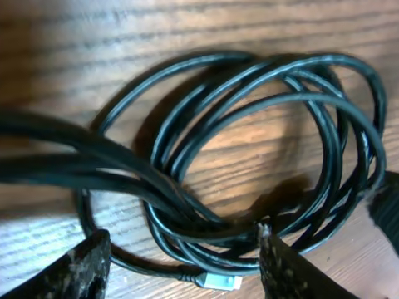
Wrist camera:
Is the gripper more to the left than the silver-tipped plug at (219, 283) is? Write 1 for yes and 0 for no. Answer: 1
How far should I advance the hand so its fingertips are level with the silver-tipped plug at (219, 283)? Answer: Close to 3 cm.
